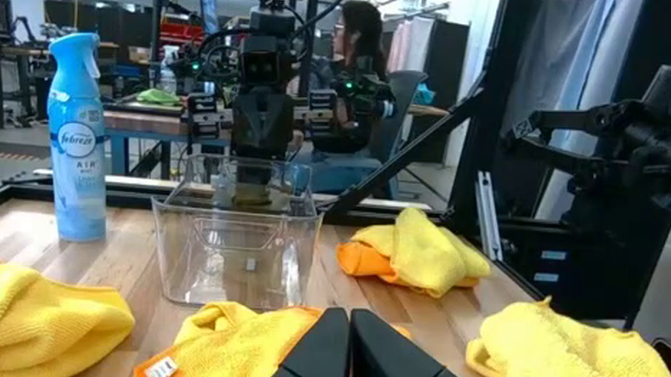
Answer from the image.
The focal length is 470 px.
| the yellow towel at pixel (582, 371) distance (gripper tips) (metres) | 0.284 |
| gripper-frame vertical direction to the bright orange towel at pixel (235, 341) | down |
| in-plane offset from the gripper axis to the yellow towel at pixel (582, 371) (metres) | right: 0.179 / down: 0.132 |
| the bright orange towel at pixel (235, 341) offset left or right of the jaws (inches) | left: 2.7 |
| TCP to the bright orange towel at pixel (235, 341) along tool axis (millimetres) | 214 |
